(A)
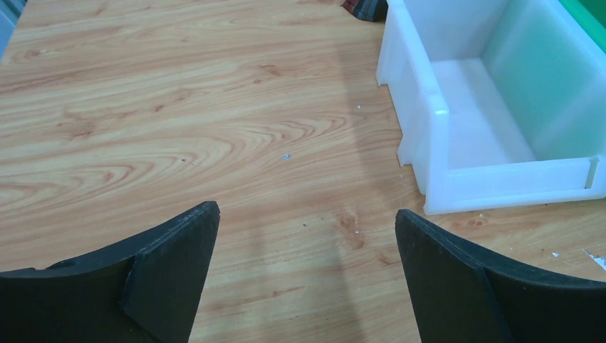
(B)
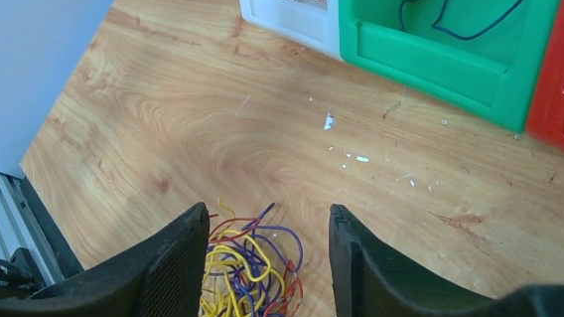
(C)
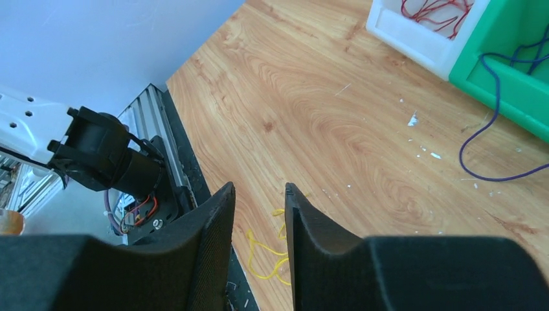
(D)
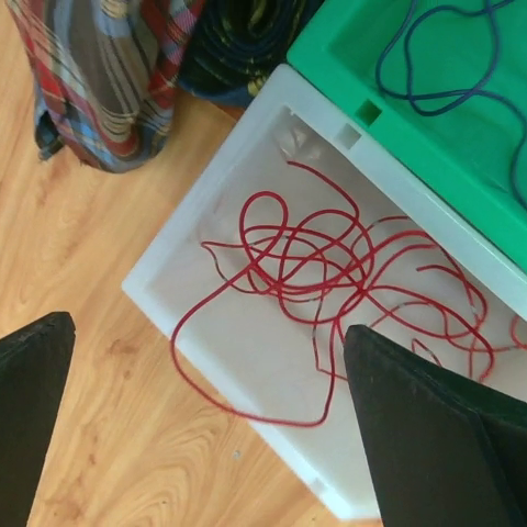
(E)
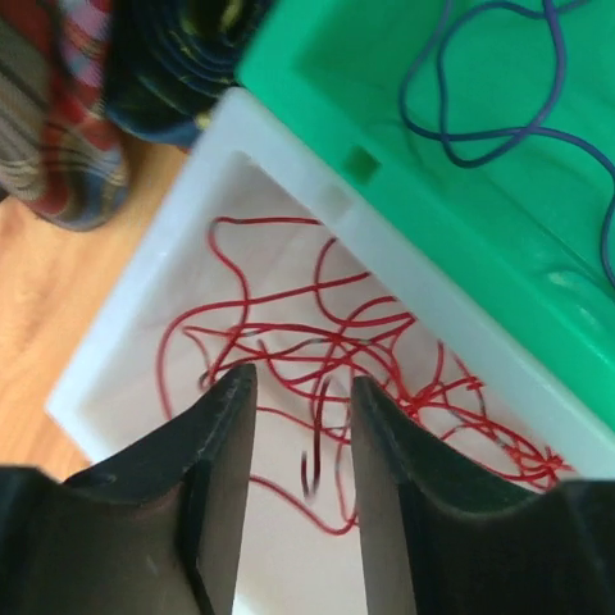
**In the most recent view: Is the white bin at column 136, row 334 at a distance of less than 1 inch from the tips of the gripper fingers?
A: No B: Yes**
A

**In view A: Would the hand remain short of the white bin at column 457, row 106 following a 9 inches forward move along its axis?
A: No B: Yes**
A

